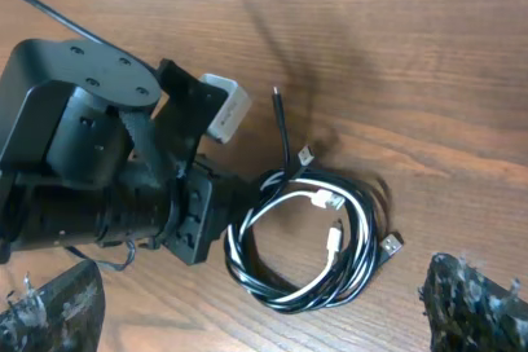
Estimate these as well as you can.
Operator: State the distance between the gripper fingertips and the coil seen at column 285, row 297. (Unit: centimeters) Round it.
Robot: 26 centimeters
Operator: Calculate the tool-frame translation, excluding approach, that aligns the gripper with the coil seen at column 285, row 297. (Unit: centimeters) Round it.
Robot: right by 2 centimeters and down by 17 centimeters
